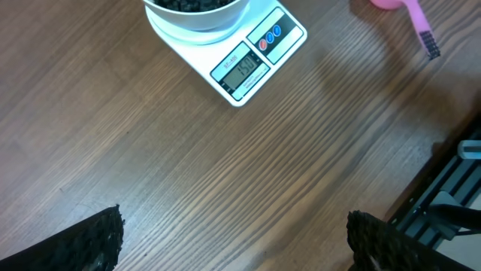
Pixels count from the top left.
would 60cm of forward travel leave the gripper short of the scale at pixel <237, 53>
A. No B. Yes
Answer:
A
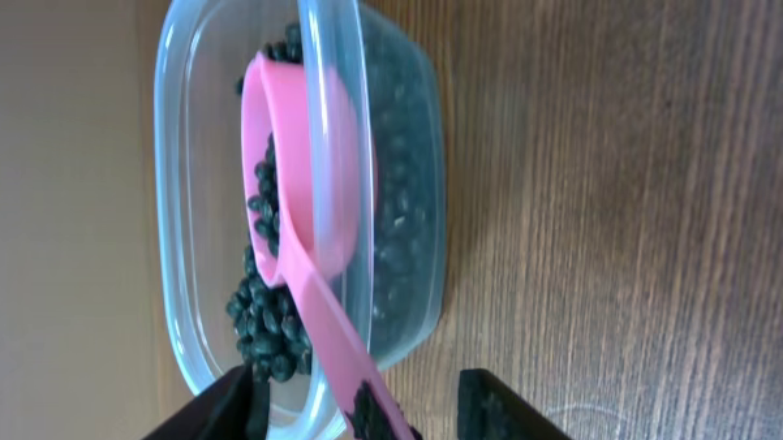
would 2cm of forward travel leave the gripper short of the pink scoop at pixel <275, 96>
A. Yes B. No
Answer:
A
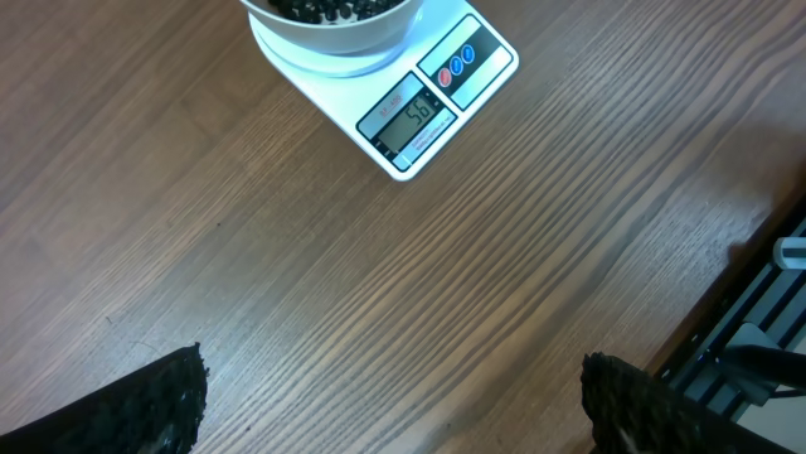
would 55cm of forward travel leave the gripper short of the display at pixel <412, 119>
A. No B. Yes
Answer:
A
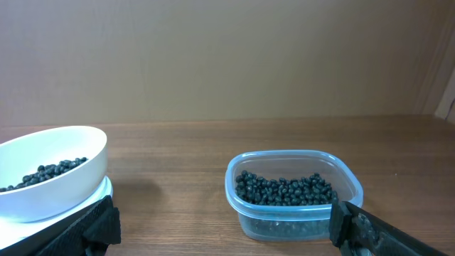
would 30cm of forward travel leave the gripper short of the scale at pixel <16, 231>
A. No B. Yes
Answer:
A
